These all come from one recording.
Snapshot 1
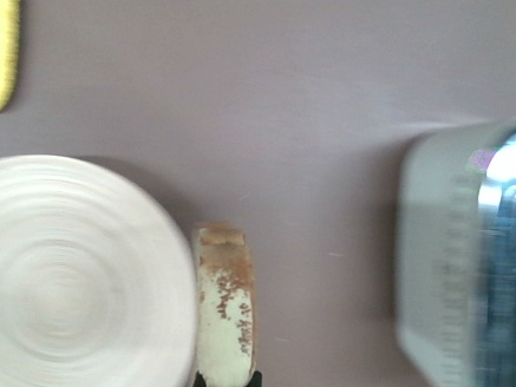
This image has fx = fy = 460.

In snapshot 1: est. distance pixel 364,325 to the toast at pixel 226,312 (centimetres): 38.5
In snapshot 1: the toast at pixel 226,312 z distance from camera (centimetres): 13.9
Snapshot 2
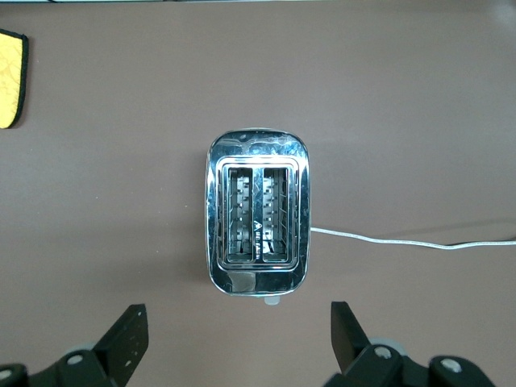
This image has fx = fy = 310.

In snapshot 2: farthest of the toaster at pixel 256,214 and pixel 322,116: pixel 322,116
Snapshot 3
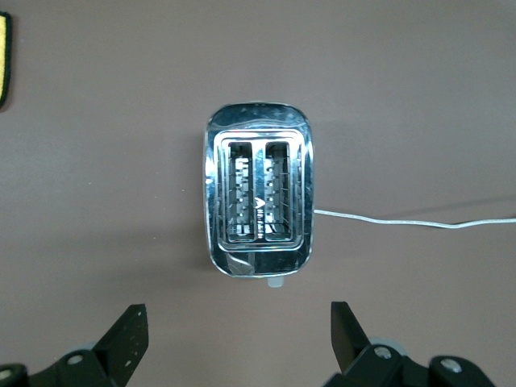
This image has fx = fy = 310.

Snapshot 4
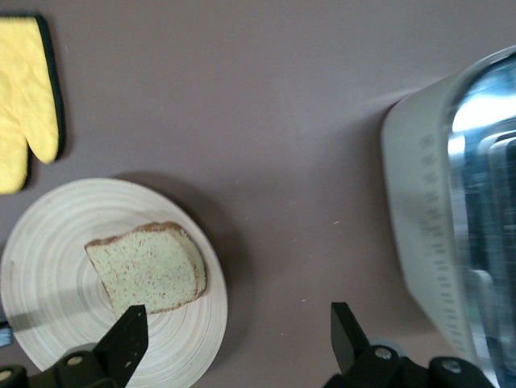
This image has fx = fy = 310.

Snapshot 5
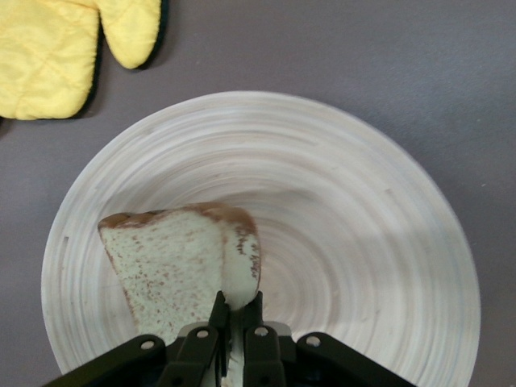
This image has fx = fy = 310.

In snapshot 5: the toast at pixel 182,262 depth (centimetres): 18.8
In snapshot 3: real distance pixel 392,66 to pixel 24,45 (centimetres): 70.7
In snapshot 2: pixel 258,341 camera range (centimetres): 65.2
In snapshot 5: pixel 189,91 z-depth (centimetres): 24.1
